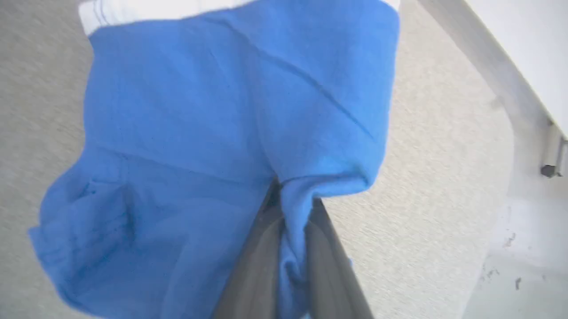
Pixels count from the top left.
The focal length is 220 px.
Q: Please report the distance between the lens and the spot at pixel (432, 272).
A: approximately 0.239 metres
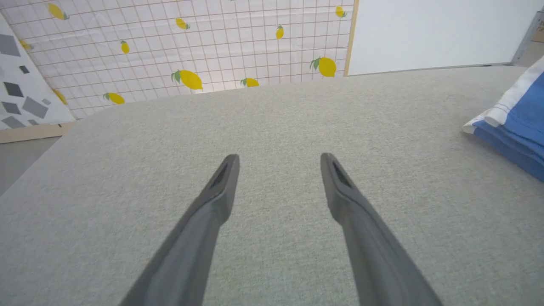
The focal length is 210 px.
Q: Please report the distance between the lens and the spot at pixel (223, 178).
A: approximately 0.089 metres
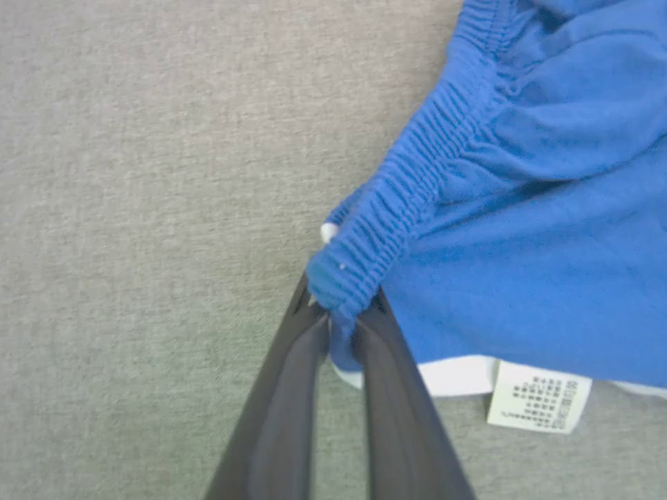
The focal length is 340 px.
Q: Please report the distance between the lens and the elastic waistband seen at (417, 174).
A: approximately 0.114 metres
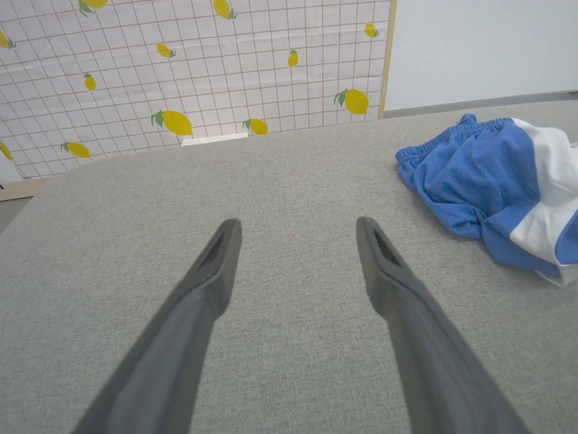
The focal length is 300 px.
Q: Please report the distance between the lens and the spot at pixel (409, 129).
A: approximately 0.452 metres
